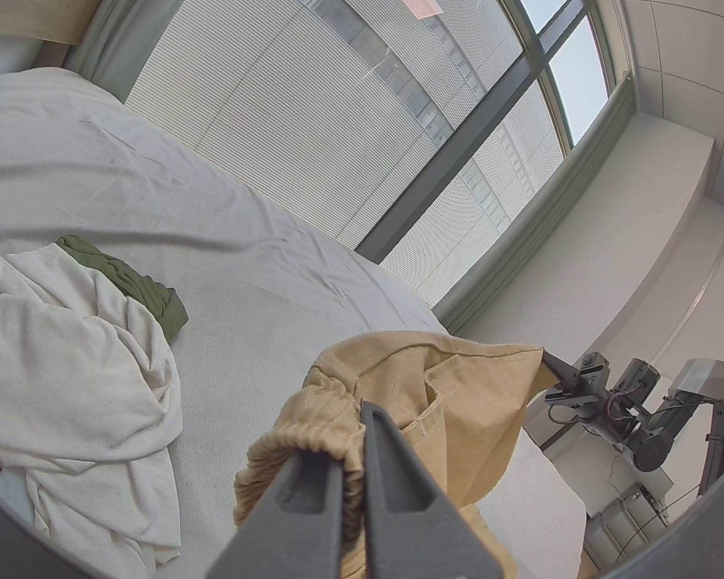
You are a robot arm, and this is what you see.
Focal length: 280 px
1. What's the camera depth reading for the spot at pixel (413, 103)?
119.7 cm
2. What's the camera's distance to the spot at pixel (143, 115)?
74.3 cm
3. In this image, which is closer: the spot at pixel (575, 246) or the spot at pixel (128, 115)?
The spot at pixel (128, 115)
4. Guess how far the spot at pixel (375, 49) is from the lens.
96.0 cm
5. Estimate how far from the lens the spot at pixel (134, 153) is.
47.4 cm
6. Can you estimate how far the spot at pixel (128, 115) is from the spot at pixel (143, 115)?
23.2 cm
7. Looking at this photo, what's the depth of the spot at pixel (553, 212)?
178.5 cm
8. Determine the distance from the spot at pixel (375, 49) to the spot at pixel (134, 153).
107.8 cm
